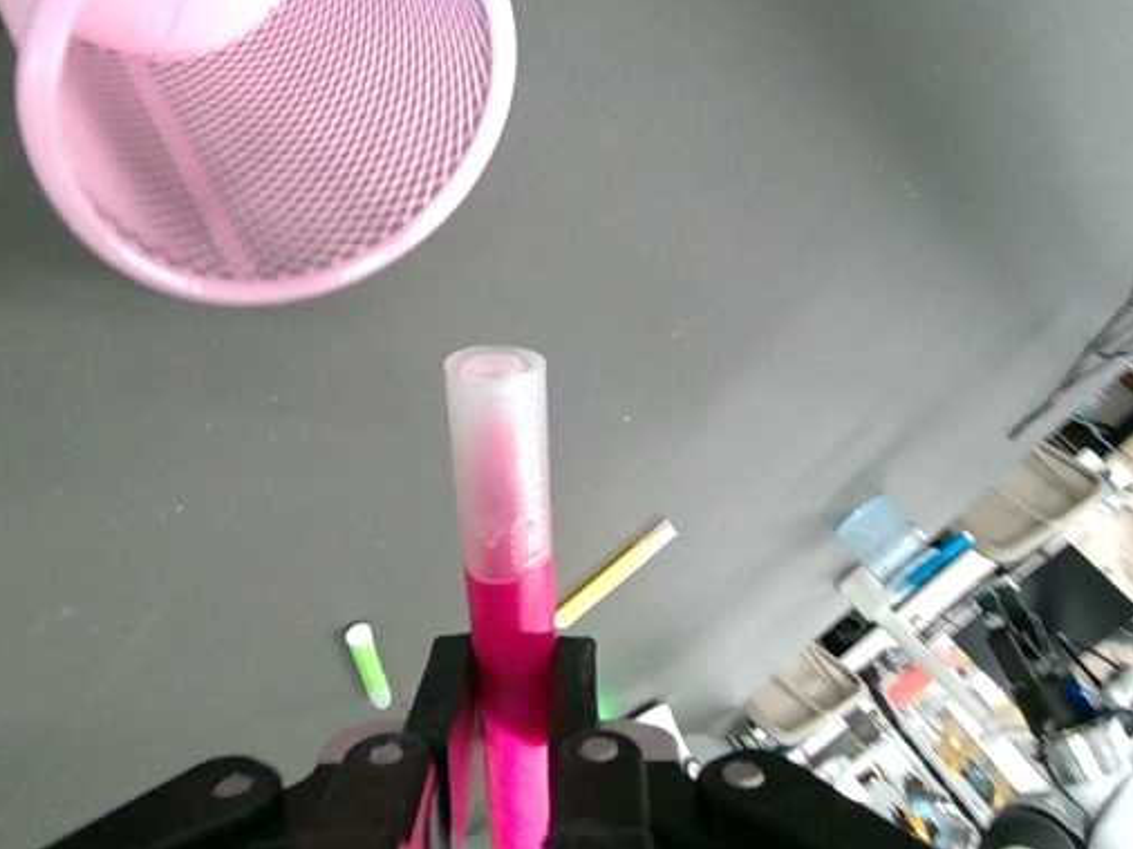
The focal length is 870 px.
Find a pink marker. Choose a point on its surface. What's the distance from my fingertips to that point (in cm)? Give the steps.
Where the fingertips would meet: at (516, 725), depth ≈ 16.4 cm
Pink marker: at (491, 381), depth ≈ 13.2 cm
Forward = object depth − fingertip depth = 13.2 − 16.4 = -3.2 cm
Right of the fingertips ≈ -0.2 cm
Down from the fingertips ≈ -6.5 cm
Distance = √(forward² + right² + down²) = √((-3.2)² + (-0.2)² + (-6.5)²) = 7.2 cm
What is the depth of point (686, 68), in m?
0.351
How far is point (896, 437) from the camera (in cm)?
96.6
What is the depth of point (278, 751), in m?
0.620
